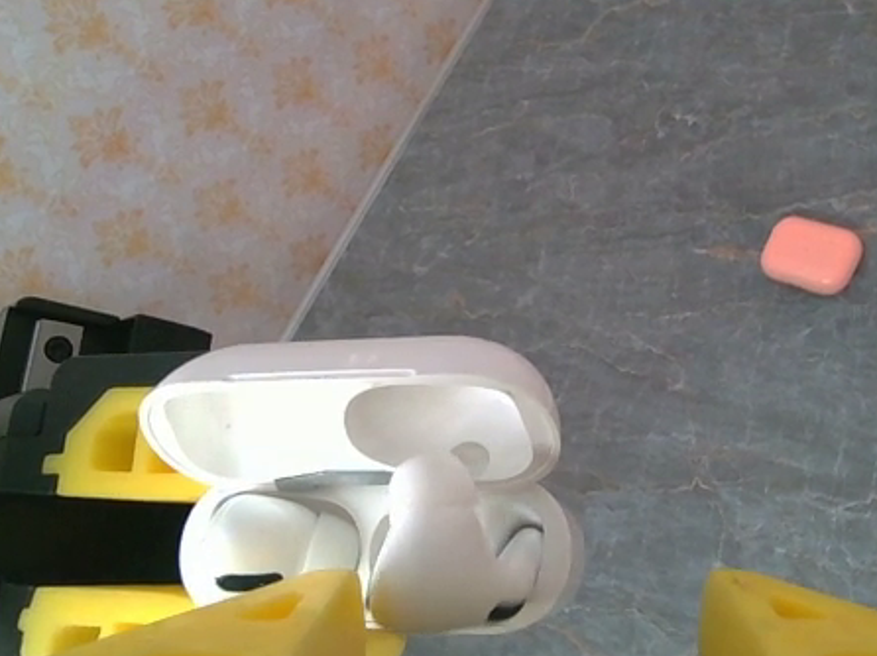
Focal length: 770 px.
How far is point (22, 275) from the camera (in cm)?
66.1
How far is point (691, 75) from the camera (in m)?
0.621
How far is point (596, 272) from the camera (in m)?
0.600
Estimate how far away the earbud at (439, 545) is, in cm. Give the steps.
Real size ≈ 2.2 cm
Edge pixels: (385, 534), (539, 566)
Apparent size = sqrt((539 - 385)^2 + (566 - 534)^2) = 157 px
Distance from the camera = focal length * real size / apparent size = 770 * 2.2 / 157 = 10.8 cm
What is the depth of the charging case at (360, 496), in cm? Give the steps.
Real size ≈ 3.5 cm
Edge pixels: (354, 340), (364, 589)
Apparent size = sqrt((364 - 354)^2 + (589 - 340)^2) = 249 px
Distance from the camera = focal length * real size / apparent size = 770 * 3.5 / 249 = 10.8 cm
